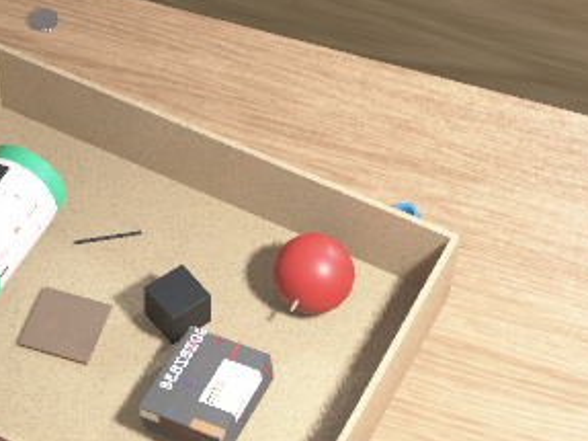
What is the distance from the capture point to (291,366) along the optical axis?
4.564 ft

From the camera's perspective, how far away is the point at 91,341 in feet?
4.565

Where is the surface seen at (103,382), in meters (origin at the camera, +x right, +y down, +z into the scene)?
(-0.138, 0.117, 1.375)

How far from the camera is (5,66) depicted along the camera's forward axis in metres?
1.484

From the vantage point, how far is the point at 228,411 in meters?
1.324

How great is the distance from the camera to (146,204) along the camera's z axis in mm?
1475

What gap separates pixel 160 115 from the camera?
1.436m

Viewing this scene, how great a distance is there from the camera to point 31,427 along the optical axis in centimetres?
135.0

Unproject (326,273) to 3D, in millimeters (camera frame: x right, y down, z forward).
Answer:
(24, 38, 1376)

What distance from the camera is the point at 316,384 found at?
4.536ft

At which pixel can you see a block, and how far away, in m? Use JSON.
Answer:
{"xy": [177, 304], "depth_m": 1.377}

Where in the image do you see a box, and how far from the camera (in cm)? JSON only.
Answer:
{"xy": [207, 392], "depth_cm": 133.6}
